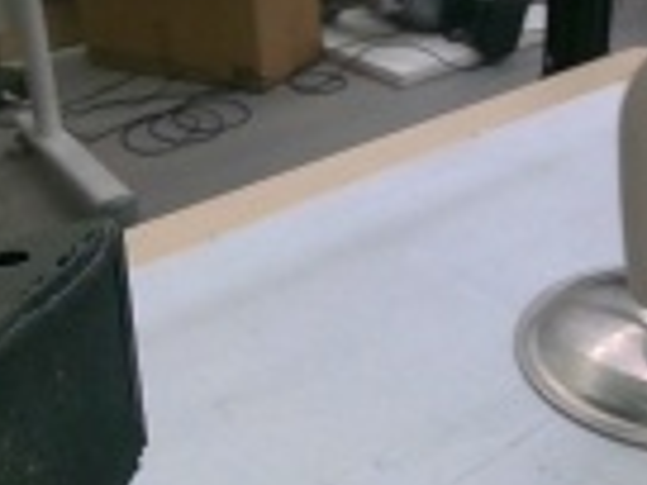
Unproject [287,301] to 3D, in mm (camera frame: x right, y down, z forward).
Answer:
(-16, 29, 524)

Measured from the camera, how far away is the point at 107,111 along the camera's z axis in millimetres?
2455

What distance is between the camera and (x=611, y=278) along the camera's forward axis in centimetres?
51.3

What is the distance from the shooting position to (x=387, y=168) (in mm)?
650

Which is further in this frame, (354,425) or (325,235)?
(325,235)

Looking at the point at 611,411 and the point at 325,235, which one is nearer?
the point at 611,411

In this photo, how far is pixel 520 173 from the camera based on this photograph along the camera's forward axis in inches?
25.07

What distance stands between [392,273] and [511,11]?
2194 mm

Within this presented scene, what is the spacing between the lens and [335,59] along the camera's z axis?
8.816 feet

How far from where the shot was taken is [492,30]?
2.61 metres

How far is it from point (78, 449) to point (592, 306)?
1.431 ft

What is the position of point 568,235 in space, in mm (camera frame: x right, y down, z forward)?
(138, -4, 566)

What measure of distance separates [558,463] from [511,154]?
0.29 m

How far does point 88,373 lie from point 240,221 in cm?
52.0

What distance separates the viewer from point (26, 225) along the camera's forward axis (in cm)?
199.0

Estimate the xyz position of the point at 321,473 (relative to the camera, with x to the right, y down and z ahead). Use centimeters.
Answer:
(0.1, 9.0, 41.2)

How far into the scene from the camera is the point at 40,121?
213.6 centimetres

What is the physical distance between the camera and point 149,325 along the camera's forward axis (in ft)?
1.68

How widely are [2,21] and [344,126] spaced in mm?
726

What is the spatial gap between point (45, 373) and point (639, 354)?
414 mm
